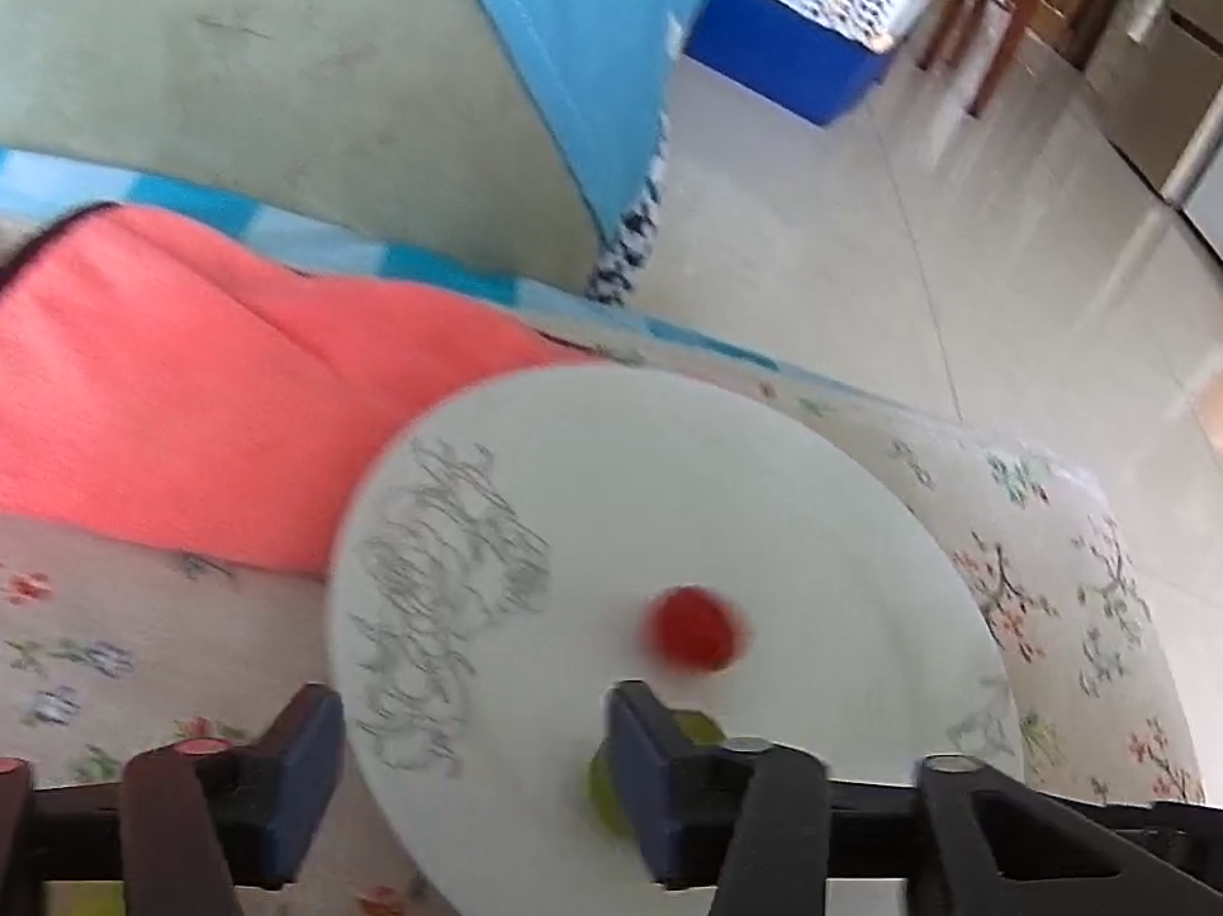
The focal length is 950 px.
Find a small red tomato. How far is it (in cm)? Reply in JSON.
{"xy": [692, 629], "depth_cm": 24.6}
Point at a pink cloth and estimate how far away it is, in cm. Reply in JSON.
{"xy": [164, 388], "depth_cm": 24.5}
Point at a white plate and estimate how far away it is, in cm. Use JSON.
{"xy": [510, 542], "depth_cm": 25.5}
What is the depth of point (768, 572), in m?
0.28
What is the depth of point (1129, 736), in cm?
28.1
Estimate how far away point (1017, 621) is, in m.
0.31
